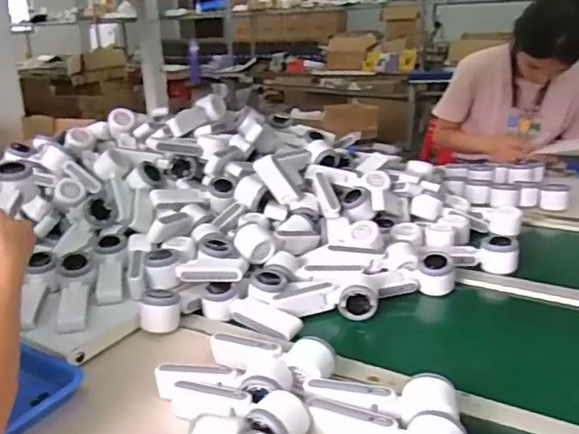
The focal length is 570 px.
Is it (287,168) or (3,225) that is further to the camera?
(287,168)

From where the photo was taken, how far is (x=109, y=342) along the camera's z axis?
0.790 m

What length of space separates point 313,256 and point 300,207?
14.1cm

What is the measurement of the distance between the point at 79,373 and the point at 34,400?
0.204 feet

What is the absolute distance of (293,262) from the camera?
98.0 cm

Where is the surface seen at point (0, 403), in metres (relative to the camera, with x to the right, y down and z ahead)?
(-0.294, 0.190, 0.556)

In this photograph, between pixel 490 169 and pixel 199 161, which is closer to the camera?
pixel 199 161

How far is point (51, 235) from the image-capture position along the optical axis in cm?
100.7

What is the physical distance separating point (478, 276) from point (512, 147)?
0.744m

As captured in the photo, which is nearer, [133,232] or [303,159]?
[133,232]

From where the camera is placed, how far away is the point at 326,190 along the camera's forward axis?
109.2 cm

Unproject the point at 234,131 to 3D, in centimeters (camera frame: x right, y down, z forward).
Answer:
(-12.9, -19.7, 132.0)

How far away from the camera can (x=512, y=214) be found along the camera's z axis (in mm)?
1166

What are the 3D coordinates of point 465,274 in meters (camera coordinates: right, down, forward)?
(0.303, 0.101, 0.998)

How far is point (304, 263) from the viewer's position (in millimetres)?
989

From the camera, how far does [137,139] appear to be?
4.058 feet

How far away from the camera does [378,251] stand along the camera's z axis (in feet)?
3.228

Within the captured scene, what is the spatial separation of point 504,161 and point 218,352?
1.132 m

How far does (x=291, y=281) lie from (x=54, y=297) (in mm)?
369

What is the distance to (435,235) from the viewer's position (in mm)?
1082

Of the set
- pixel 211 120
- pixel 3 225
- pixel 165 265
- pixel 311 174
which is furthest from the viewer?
pixel 211 120

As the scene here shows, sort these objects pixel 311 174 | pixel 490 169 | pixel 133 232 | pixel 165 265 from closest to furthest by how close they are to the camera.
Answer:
pixel 165 265 → pixel 133 232 → pixel 311 174 → pixel 490 169

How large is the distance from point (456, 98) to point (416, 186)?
0.770 meters
